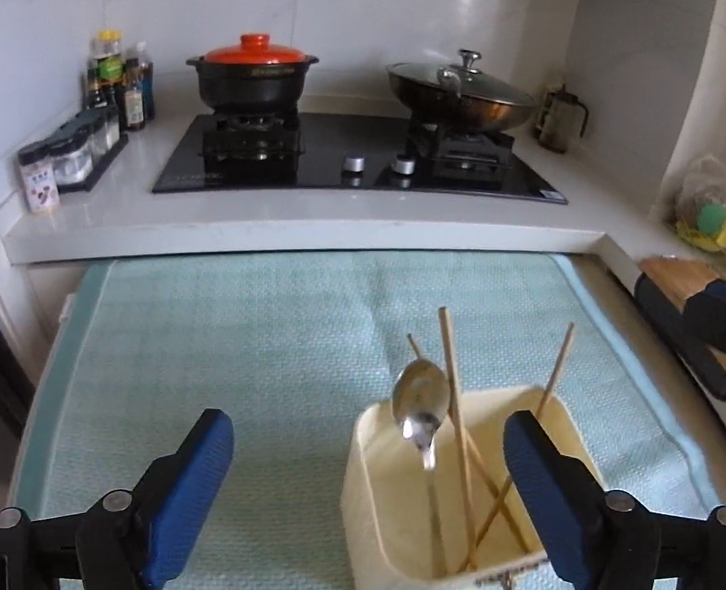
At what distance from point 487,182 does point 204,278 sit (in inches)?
21.11

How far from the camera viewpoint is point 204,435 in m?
0.099

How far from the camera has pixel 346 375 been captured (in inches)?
17.53

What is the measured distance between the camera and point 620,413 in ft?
1.440

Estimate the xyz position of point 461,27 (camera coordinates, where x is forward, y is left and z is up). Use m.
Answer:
(0.926, -0.260, 0.713)

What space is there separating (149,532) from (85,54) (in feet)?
3.366

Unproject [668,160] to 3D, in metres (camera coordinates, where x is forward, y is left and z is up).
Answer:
(0.710, -0.674, 0.302)

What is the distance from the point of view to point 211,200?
22.97 inches

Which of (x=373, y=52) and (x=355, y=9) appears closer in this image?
(x=355, y=9)

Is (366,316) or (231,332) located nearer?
(231,332)

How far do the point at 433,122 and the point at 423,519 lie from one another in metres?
0.731

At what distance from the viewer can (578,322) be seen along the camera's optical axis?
565 millimetres

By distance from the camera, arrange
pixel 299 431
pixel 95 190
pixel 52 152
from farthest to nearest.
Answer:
pixel 95 190 → pixel 52 152 → pixel 299 431

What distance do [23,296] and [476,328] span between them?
713 millimetres

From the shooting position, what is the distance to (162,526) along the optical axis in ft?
0.223

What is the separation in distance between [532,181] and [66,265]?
879 mm

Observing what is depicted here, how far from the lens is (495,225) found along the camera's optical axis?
62.9 centimetres

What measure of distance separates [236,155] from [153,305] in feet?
1.144

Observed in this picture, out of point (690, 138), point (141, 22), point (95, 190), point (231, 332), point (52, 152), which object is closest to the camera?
point (231, 332)

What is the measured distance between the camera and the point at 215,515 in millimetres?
306

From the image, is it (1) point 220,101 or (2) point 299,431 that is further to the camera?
(1) point 220,101

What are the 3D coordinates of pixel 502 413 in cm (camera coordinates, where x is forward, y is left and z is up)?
(29.9, -10.7, -9.0)

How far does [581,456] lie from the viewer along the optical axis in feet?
0.826
